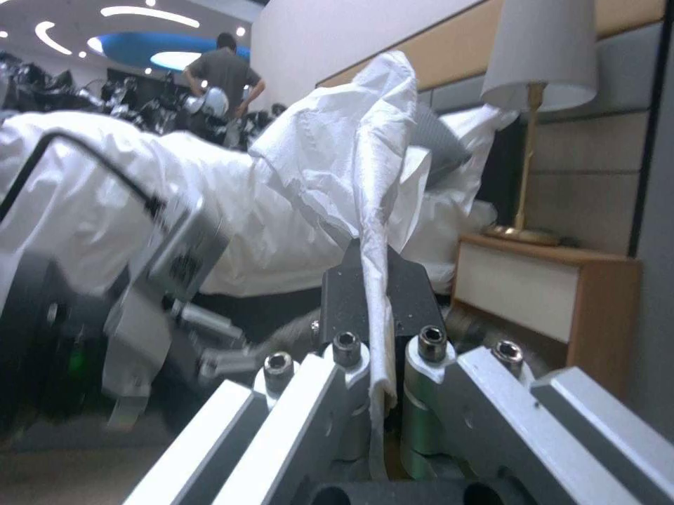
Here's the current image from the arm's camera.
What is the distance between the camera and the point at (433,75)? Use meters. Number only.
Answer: 1.591
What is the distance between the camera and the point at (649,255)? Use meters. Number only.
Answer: 0.897
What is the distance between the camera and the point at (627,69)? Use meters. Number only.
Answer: 0.927
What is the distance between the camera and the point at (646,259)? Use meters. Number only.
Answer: 0.905
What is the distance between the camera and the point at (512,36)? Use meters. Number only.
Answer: 0.953
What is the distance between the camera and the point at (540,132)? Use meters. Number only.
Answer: 1.153
